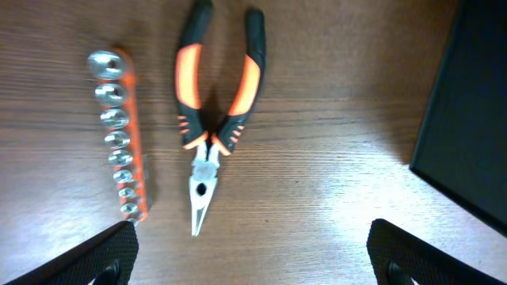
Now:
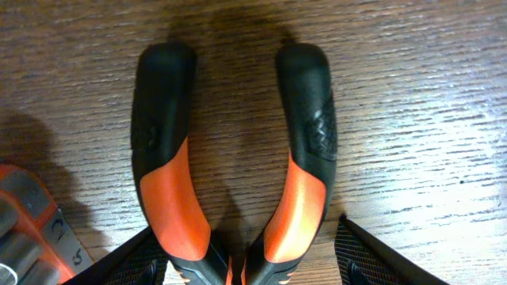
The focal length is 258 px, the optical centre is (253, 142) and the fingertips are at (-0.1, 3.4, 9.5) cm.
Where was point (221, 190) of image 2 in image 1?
[210, 83]
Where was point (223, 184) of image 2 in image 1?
[212, 79]
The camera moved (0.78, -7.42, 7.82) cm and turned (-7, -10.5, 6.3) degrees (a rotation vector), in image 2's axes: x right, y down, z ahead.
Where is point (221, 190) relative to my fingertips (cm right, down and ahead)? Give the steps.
In image 1: (210, 83)
Lens distortion: small
Corrected for the turn = (210, 83) rotated by (7, 10.5, -6.3) degrees = (249, 53)
Parallax in y = 53 - 190 = -137 px
Pixels from centre = 53 - 142 = -89 px
Depth = (focal length * move down - pixels from centre * move ahead) / parallax = (258 * (-7.42) - (-89) * 7.82) / (-137) = (-1914.36 - (-695.98)) / (-137) = -1218.38 / (-137) = 8.9 cm
Right of the camera = (x - centre x) * depth / focal length = (221 - 253) * 8.9 / 258 = -1.1 cm
Down from the camera = (y - centre y) * depth / focal length = (190 - 142) * 8.9 / 258 = 1.7 cm
From the fingertips = (right, down, depth) - fingertips = (-1.1, 1.7, 8.9) - (-0.1, 3.4, 9.5) = (-1.0, -1.7, -0.6) cm
Is that point where the fingertips would close? no
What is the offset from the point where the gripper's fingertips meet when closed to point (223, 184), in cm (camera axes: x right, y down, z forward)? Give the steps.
In image 1: (212, 79)
Lens distortion: small
Corrected for the turn = (212, 79) rotated by (7, 10.5, -6.3) degrees = (250, 48)
Parallax in y = 48 - 184 = -136 px
Pixels from centre = 48 - 142 = -94 px
Depth = (focal length * move down - pixels from centre * move ahead) / parallax = (258 * (-7.42) - (-94) * 7.82) / (-136) = (-1914.36 - (-735.08)) / (-136) = -1179.28 / (-136) = 8.7 cm
Right of the camera = (x - centre x) * depth / focal length = (223 - 253) * 8.7 / 258 = -1.0 cm
Down from the camera = (y - centre y) * depth / focal length = (184 - 142) * 8.7 / 258 = 1.4 cm
From the fingertips = (right, down, depth) - fingertips = (-1.0, 1.4, 8.7) - (-0.1, 3.4, 9.5) = (-0.9, -2.0, -0.8) cm
Is that point where the fingertips would close? no
